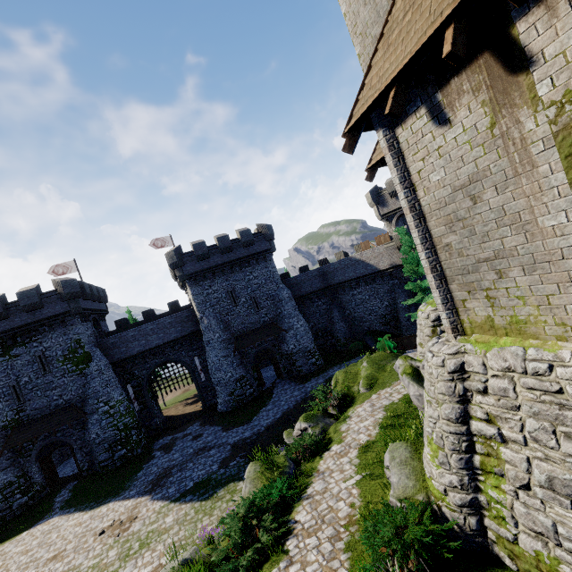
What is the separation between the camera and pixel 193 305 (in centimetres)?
3097

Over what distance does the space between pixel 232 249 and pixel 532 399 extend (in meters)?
28.0

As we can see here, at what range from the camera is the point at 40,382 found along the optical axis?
24.7m

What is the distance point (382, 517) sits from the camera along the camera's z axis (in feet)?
24.4

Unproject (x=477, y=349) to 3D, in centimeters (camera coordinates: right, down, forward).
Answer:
(409, 136, 611)

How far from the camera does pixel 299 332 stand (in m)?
32.0

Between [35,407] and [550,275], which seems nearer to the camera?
[550,275]

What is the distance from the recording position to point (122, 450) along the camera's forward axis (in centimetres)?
2542

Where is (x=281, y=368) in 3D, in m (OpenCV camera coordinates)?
(-0.45, 9.20, 31.84)

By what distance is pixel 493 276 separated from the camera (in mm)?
5641

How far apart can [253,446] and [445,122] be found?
70.6 feet

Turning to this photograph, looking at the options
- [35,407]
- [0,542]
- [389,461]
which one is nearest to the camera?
[389,461]

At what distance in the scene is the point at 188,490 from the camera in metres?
17.3

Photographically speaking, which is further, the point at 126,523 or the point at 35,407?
the point at 35,407

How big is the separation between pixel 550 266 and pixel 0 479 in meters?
35.8

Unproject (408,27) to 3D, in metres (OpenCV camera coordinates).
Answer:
(2.36, -4.98, 5.50)

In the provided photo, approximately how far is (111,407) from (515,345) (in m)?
30.3

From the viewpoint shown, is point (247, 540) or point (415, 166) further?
point (247, 540)

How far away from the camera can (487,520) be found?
20.6ft

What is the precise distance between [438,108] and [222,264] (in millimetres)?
26820

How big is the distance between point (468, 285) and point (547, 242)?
1688 mm

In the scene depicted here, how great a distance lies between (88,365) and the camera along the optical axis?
85.2ft

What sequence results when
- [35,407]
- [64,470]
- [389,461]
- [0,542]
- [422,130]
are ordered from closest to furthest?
[422,130]
[389,461]
[0,542]
[35,407]
[64,470]
